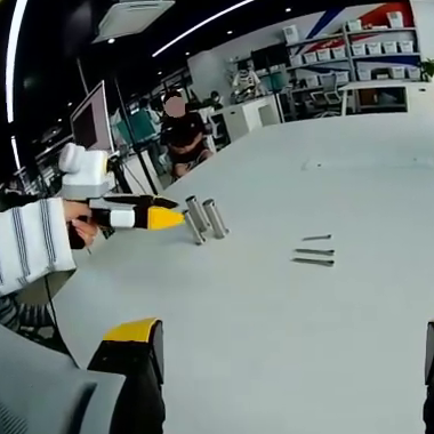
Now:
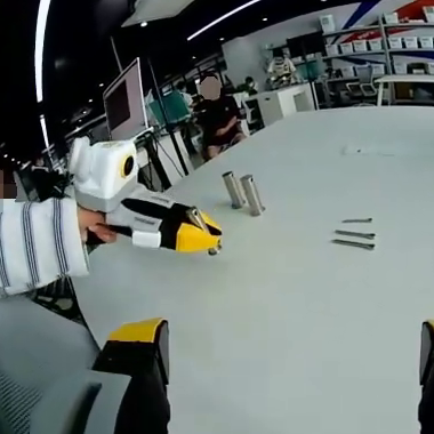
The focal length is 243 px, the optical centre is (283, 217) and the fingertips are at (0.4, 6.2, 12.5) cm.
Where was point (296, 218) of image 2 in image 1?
[258, 238]
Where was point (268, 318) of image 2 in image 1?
[235, 336]
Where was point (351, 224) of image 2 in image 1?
[311, 242]
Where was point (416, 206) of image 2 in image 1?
[376, 217]
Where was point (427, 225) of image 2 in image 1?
[387, 236]
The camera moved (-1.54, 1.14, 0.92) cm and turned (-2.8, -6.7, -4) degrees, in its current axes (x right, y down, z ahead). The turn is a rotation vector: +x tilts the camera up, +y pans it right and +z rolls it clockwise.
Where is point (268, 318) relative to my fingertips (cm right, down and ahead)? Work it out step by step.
Match in image 1: (235, 336)
Lens distortion: too large to triangulate
Depth by eye ≈ 22.1 cm
Right of the camera ≈ -1.4 cm
Down from the camera ≈ 9.7 cm
From the fingertips = (right, down, depth) - fingertips = (-1.4, 9.7, 22.1) - (0.4, 6.2, 12.5) = (-1.8, 3.5, 9.6) cm
Would closing now pinch that exact spot? no
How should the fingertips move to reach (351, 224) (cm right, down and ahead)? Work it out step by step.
Match in image 1: (311, 242)
Lens distortion: too large to triangulate
Depth by eye ≈ 31.2 cm
Right of the camera ≈ 9.0 cm
Down from the camera ≈ 0.9 cm
From the fingertips = (right, down, depth) - fingertips = (9.0, 0.9, 31.2) - (0.4, 6.2, 12.5) = (8.6, -5.3, 18.7) cm
Would closing now pinch that exact spot? no
